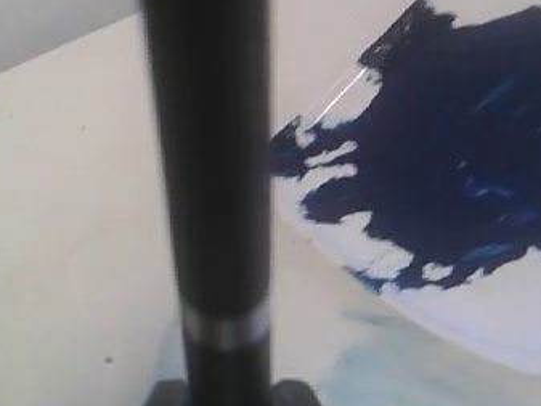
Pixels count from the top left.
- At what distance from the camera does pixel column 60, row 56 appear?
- 29.4 in
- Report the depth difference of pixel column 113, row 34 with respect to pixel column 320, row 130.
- 9.7 in
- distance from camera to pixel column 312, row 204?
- 17.3 in
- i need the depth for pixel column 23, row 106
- 28.5 in
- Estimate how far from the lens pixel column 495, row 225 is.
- 15.0 in
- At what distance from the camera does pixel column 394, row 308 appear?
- 15.2 in
